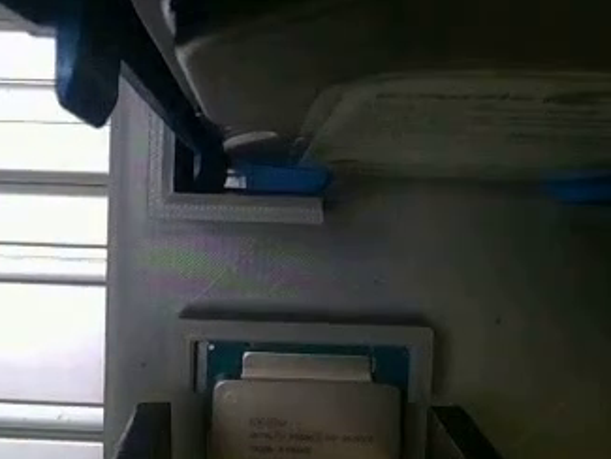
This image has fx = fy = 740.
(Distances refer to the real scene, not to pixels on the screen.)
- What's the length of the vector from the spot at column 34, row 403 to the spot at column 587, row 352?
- about 0.134 metres
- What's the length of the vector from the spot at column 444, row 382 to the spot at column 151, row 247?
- about 0.076 metres
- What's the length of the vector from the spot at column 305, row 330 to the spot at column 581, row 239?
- about 0.068 metres
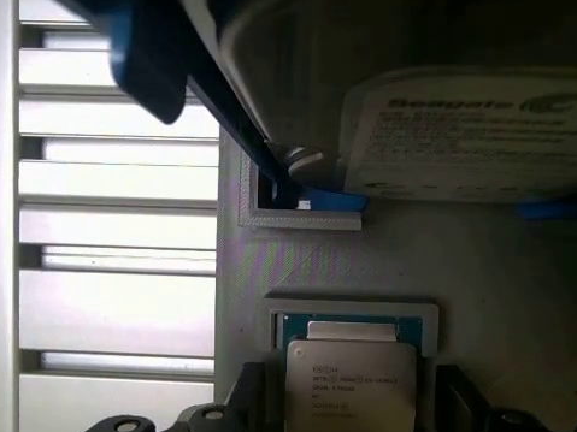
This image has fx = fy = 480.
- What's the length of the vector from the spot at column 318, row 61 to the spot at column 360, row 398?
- about 0.128 metres
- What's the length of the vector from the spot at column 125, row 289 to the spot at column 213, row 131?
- about 0.066 metres
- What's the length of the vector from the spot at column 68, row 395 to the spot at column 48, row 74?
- about 0.119 metres
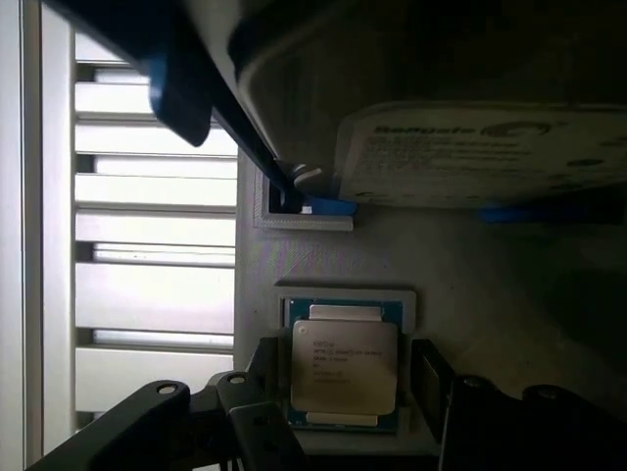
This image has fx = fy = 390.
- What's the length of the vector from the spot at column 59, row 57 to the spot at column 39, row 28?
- about 0.018 metres
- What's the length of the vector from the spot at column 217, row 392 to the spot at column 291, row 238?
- about 0.075 metres
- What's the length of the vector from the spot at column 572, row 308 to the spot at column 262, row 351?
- about 0.129 metres
